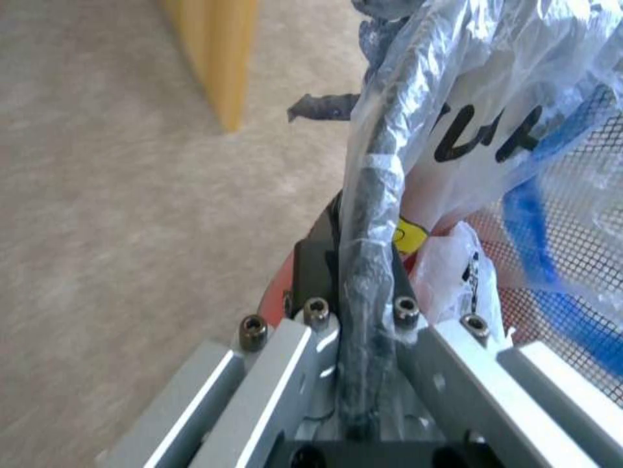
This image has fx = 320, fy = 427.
So how far away from us is the surface at (45, 92) in this picture? (Unit: millimetres) -> 464 mm
Distance of the surface at (105, 332) from the lens? (Unit: millimetres) -> 379 mm
In terms of distance from the camera, does the surface at (98, 373) exceed the surface at (67, 36)? True or false? -> False
Depth comparison between the surface at (196, 147) and the surface at (305, 125): which is farther? -> The surface at (305, 125)
